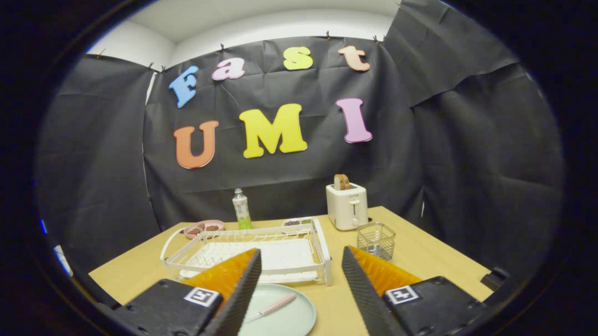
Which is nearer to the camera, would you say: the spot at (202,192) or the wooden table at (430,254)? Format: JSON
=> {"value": "wooden table at (430,254)"}
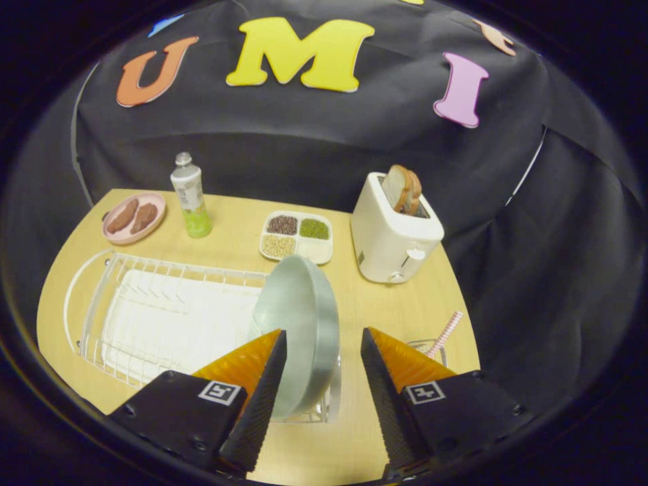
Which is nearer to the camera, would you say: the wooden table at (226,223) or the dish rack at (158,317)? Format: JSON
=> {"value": "dish rack"}
